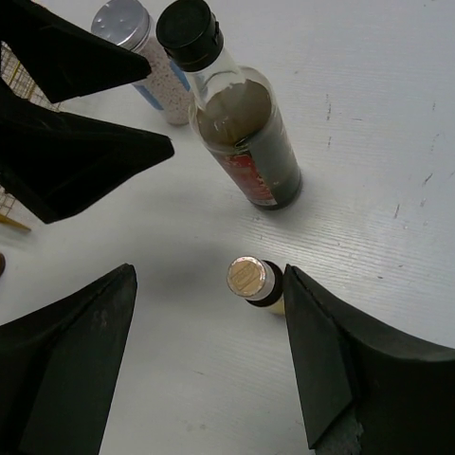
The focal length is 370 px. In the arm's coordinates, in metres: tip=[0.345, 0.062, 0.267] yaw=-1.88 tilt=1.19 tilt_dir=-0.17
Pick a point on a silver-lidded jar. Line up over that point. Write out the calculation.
Silver-lidded jar: at (122, 23)
Where the gripper would land: (276, 306)
Offset right in the picture ≈ -0.126 m
Offset up in the picture ≈ 0.256 m
Picture right, in the arm's axes = (cos(yaw), sin(yaw)) = (cos(-1.88), sin(-1.88)) = (-0.304, -0.953)
Picture up, in the arm's axes = (-sin(yaw), cos(yaw)) = (0.953, -0.304)
Move = offset right * picture right + offset up * picture up = -0.126 * (-0.304, -0.953) + 0.256 * (0.953, -0.304) = (0.282, 0.042) m
Goal = tip + move = (0.345, 0.062) + (0.282, 0.042) = (0.627, 0.104) m
Distance to move = sqrt(0.282^2 + 0.042^2) = 0.285 m
Lined up before moving (within 0.02 m)? 0.285 >= 0.02, so no
